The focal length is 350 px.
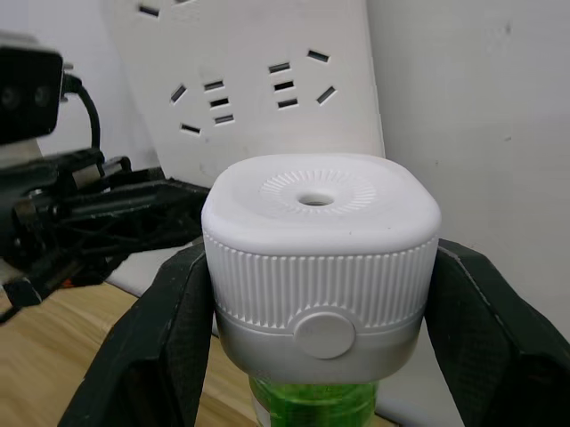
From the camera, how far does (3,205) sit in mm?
120

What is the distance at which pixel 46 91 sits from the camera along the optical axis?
0.141m

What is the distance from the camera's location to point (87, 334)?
410 millimetres

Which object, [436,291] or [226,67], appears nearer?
[436,291]

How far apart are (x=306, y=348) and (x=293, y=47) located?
9.5cm

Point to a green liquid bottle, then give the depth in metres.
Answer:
(311,406), 0.092 metres

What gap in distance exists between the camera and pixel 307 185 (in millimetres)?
95

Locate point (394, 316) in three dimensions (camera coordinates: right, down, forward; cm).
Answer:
(2.4, 2.2, 7.5)

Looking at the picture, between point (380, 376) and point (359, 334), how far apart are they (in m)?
0.015

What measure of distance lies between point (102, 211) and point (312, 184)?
8.4 cm

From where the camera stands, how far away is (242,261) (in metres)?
0.071

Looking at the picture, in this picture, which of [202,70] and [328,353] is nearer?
[328,353]

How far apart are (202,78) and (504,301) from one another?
0.113 metres

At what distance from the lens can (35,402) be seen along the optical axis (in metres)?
0.349

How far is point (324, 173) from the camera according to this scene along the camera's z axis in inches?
4.04

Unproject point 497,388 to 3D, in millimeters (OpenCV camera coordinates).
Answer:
(38, 31, 62)

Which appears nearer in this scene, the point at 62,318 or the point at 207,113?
the point at 207,113

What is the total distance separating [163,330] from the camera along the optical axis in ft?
0.202
